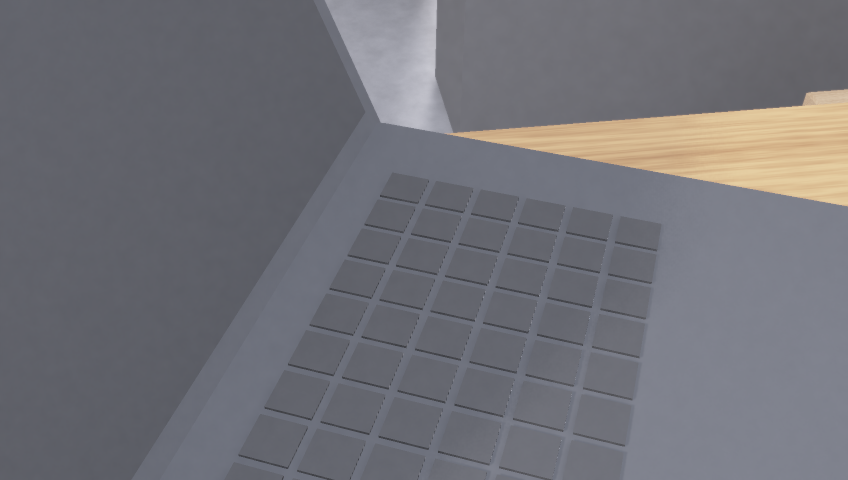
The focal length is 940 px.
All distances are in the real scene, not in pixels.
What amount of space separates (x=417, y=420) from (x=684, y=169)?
0.193 m

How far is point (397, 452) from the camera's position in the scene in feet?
0.927

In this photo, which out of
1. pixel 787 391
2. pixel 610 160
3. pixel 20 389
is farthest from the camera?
pixel 610 160

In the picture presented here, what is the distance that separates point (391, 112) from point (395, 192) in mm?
1714

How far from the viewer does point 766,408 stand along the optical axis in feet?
0.980

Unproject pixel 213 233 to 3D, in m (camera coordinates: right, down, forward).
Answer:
(-0.070, -0.002, 0.309)

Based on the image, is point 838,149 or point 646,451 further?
point 838,149

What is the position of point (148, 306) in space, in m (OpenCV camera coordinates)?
(-0.082, 0.020, 0.278)

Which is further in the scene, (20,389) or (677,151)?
(677,151)

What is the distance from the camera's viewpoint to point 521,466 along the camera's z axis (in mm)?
279

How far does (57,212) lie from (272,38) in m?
0.129

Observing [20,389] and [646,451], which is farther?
[646,451]

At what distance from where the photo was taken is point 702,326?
1.069 feet

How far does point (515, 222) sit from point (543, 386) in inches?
3.33

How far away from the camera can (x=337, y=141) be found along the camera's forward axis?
15.21 inches

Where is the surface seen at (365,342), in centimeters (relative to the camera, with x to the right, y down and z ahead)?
(-2.0, 3.5, 31.8)

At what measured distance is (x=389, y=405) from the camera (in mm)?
297

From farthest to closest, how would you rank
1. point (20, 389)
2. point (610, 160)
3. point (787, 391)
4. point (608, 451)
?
point (610, 160) → point (787, 391) → point (608, 451) → point (20, 389)

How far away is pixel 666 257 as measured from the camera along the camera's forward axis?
1.159 ft

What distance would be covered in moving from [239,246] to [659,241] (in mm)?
159

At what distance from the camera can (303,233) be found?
357mm

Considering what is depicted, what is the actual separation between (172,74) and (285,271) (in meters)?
0.083

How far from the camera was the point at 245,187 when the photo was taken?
0.327 m
